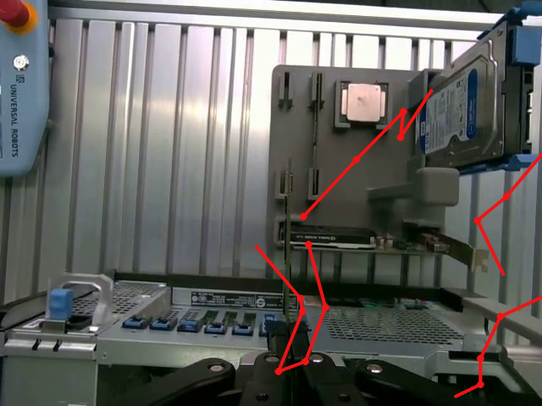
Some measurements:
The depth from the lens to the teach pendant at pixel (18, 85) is 14.2 inches.
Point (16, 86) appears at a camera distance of 14.2 inches.
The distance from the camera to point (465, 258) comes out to 11.0 inches.
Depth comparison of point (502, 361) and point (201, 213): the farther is point (201, 213).
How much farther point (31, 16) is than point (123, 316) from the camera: 3.6 inches.
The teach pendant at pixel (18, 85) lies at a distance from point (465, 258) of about 19.0 inches.
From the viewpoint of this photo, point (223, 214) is 15.4 inches away.
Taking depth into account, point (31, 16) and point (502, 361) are 21.5 inches apart.
